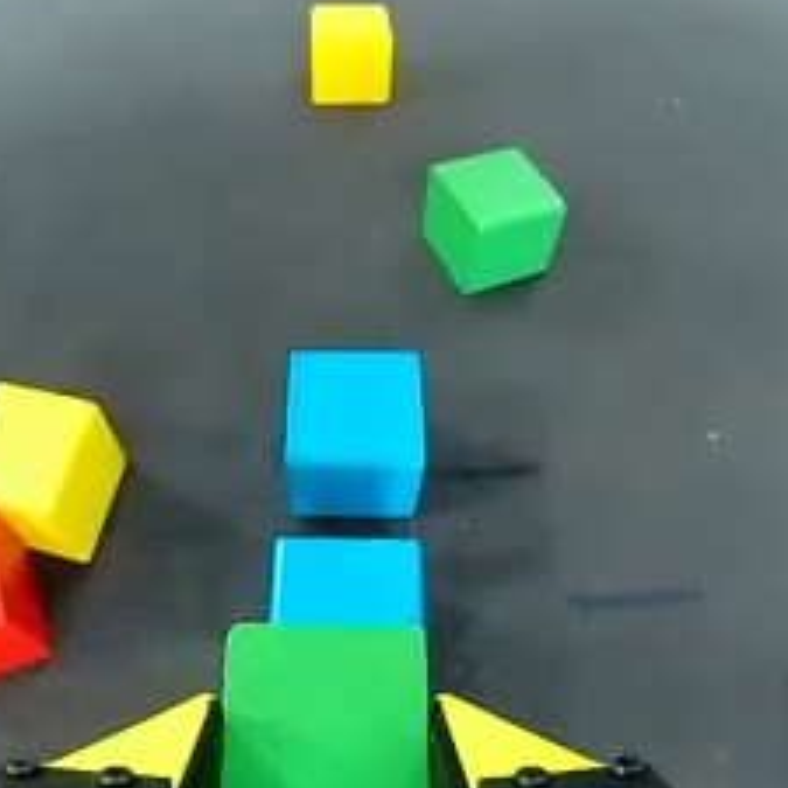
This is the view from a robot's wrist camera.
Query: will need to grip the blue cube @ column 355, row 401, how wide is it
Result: ~2.9 centimetres
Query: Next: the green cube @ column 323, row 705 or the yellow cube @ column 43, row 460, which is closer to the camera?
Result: the green cube
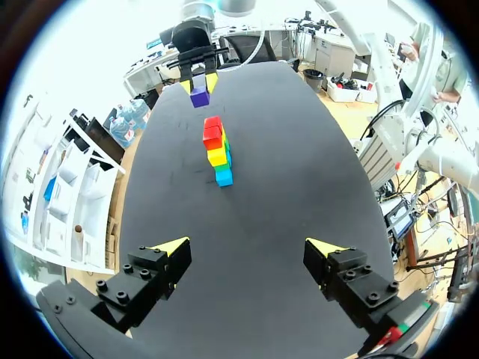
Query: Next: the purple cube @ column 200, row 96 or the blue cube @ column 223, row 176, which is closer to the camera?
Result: the purple cube
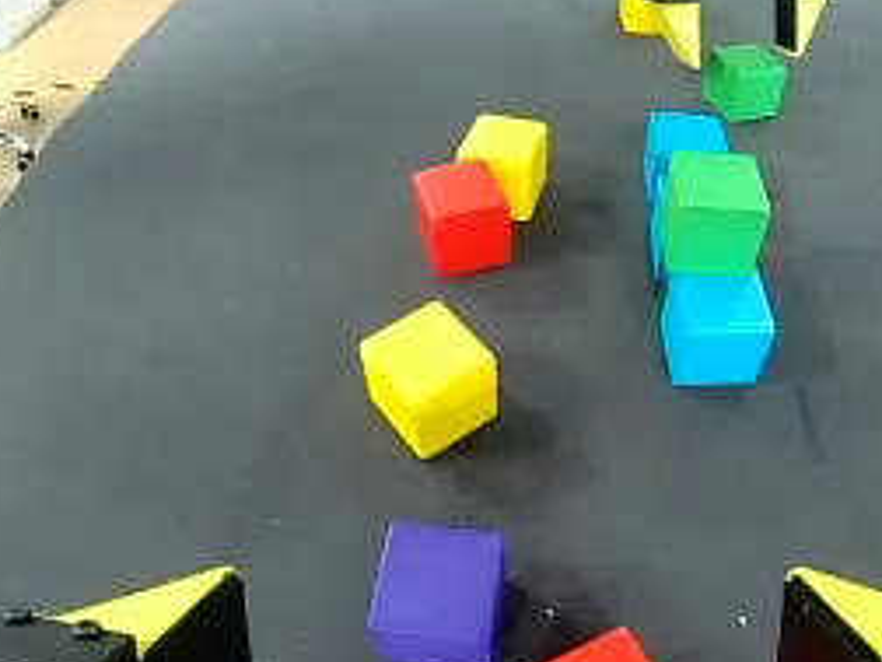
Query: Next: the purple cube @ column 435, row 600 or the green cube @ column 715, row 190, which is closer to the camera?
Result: the purple cube
